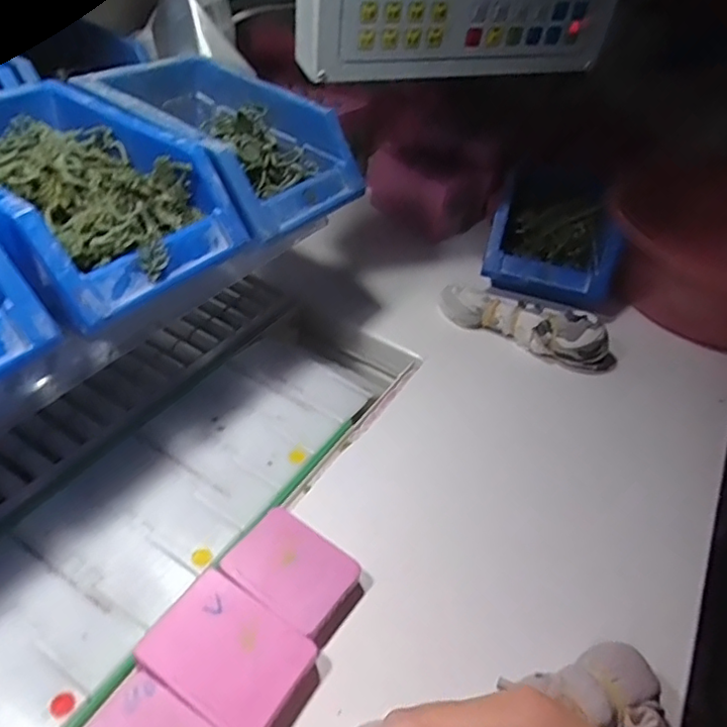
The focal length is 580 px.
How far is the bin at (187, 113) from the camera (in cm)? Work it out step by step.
Opposite edges: (69, 81), (362, 193)
True size ≈ 23.1 cm
Apparent size = √((362 − 69)² + (193 − 81)²) = 314 px
Depth = focal length × true size ÷ apparent size = 580 × 23.1 ÷ 314 = 42.7 cm
